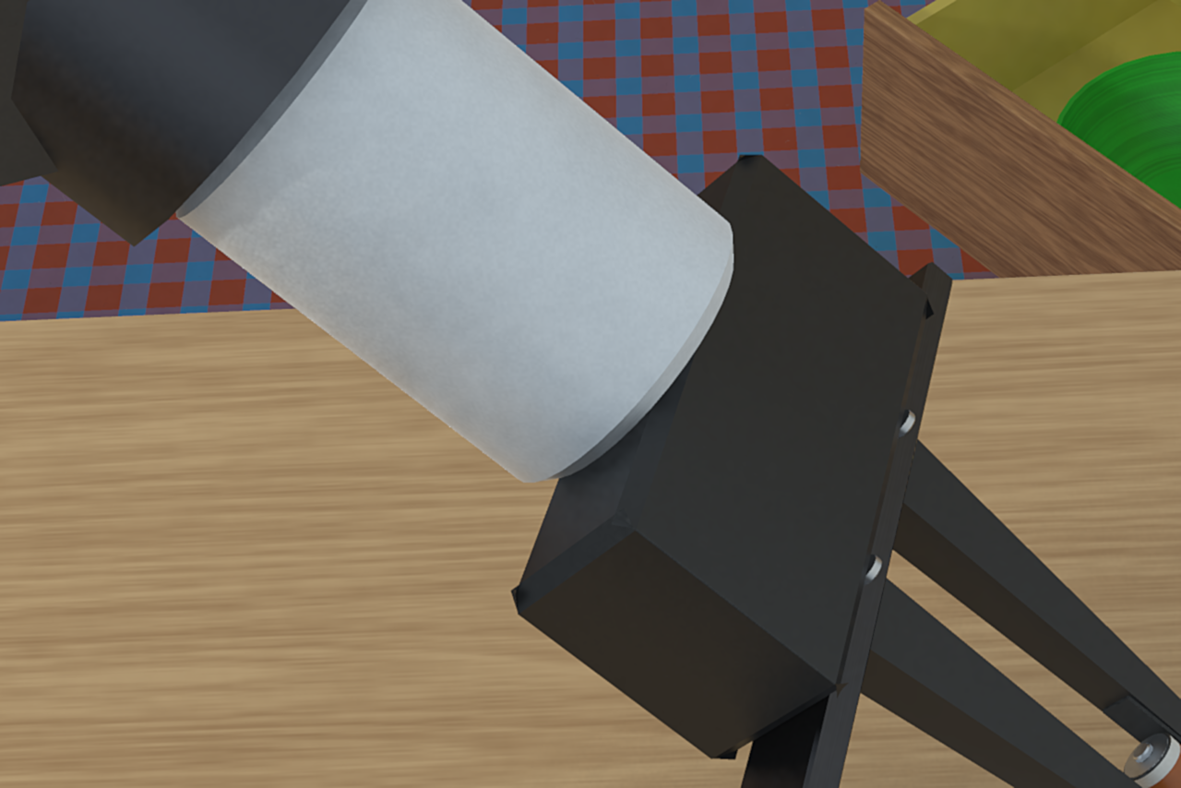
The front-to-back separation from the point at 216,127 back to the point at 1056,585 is 8.5 centimeters.
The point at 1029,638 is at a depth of 41.8 centimeters.
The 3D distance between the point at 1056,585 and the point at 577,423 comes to 10.3 centimeters.
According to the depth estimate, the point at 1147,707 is 42.2 centimeters from the camera.
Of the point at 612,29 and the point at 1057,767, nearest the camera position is the point at 1057,767.
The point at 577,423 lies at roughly 36.4 centimeters from the camera.
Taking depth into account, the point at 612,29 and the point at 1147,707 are 150.8 centimeters apart.
